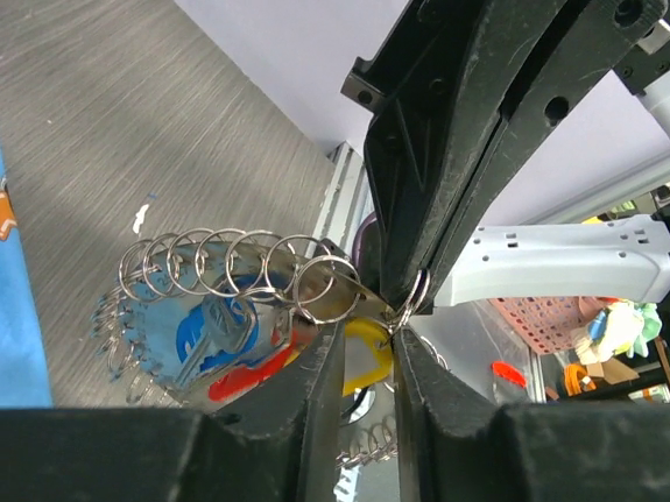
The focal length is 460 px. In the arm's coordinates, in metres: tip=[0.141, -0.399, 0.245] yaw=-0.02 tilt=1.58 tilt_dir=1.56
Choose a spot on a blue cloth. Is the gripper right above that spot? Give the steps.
Blue cloth: pixel (25, 379)
Spot straight below the gripper: (90, 477)
Error right in the picture ≈ -0.057 m
Error up in the picture ≈ 0.038 m
Picture right, in the arm's axes = (cos(yaw), sin(yaw)) = (cos(-0.02), sin(-0.02)) = (1.000, -0.020)
Picture up, in the arm's axes = (-sin(yaw), cos(yaw)) = (0.020, 1.000)
Move = error right × picture right + error up × picture up = -0.057 × (1.000, -0.020) + 0.038 × (0.020, 1.000) = (-0.056, 0.039) m
Goal = tip + move = (0.141, -0.399) + (-0.056, 0.039) = (0.085, -0.360) m
Length of the move = √((-0.056)² + 0.039²) = 0.068 m
Lined up (within 0.02 m)? 0.068 ≥ 0.02, so no
